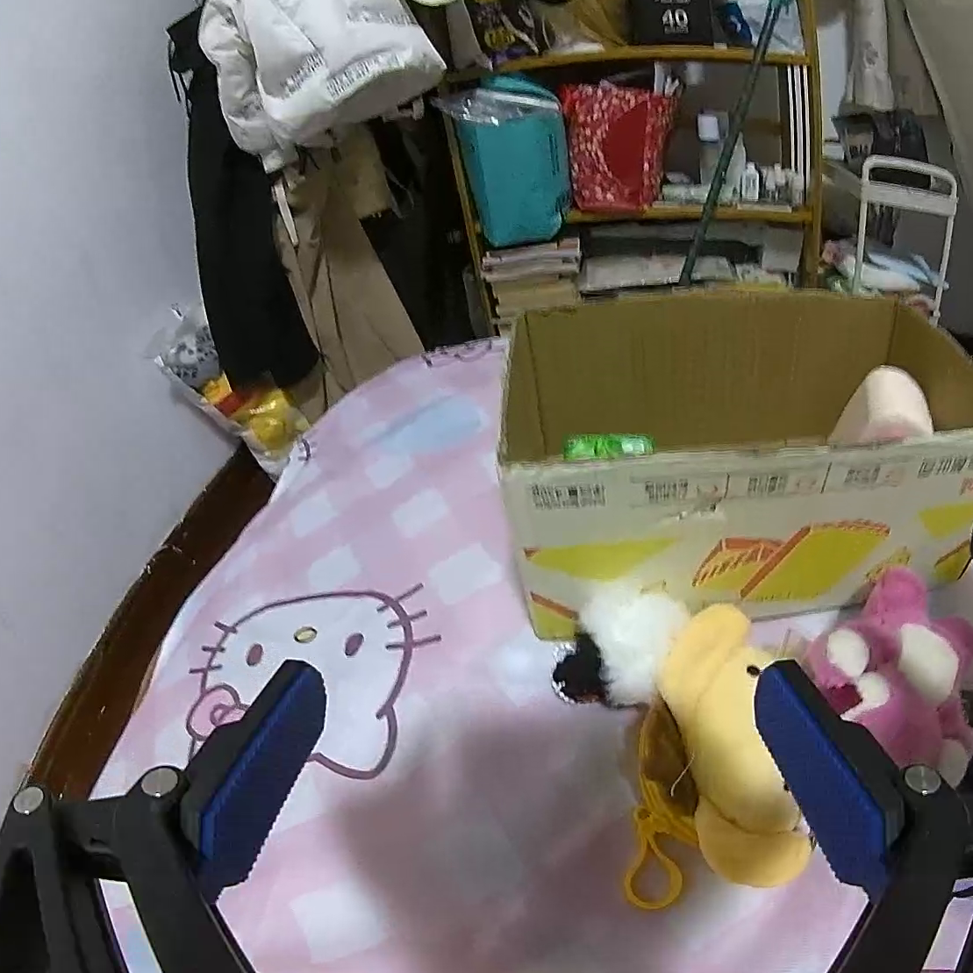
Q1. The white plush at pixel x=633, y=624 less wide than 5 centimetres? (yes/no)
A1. yes

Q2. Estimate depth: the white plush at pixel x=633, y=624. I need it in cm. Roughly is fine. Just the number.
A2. 21

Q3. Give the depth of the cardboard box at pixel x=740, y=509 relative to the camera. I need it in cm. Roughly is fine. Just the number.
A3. 20

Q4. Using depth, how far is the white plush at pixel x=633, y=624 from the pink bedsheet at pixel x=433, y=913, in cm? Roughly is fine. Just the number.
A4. 15

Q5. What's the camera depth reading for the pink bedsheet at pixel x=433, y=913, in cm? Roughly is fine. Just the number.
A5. 18

